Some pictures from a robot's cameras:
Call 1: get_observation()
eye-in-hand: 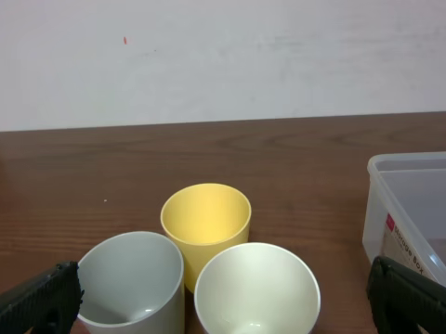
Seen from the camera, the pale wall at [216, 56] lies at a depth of 53.0 cm.
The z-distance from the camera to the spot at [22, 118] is 63.0 cm.
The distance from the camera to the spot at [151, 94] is 57.9 cm.
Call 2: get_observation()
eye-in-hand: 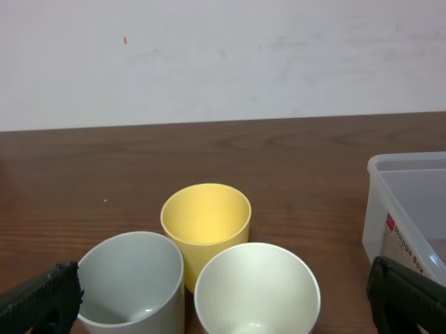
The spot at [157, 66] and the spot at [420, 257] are 49.8 cm apart.
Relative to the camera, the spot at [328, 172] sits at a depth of 43.5 cm.
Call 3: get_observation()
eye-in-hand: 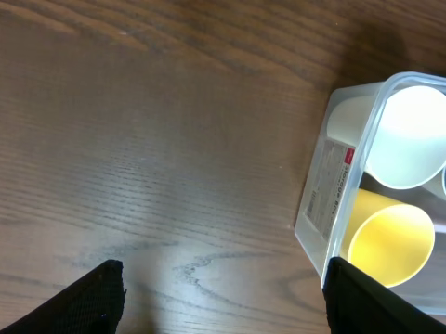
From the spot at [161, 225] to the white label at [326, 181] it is 16.7 cm.
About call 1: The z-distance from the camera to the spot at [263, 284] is 22.6 cm.
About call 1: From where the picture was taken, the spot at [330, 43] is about 51.5 cm away.
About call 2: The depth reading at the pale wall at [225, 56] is 52.9 cm.
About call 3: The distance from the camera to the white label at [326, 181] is 26.7 cm.
